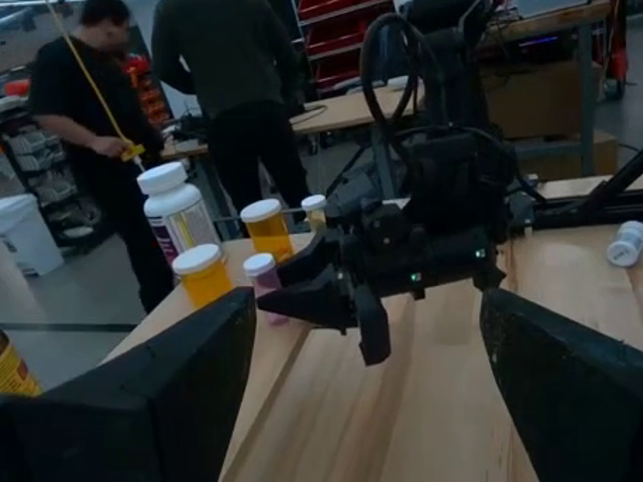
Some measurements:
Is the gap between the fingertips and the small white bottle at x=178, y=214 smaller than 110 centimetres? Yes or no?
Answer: yes
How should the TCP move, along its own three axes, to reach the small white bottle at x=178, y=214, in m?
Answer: left: 0.185 metres, down: 0.098 metres, forward: 0.382 metres
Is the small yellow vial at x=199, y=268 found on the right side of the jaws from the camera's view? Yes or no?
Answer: no
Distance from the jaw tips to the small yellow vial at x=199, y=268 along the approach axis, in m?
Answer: about 0.285 metres
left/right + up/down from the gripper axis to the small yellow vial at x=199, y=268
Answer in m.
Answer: left: 0.136 metres, down: 0.118 metres
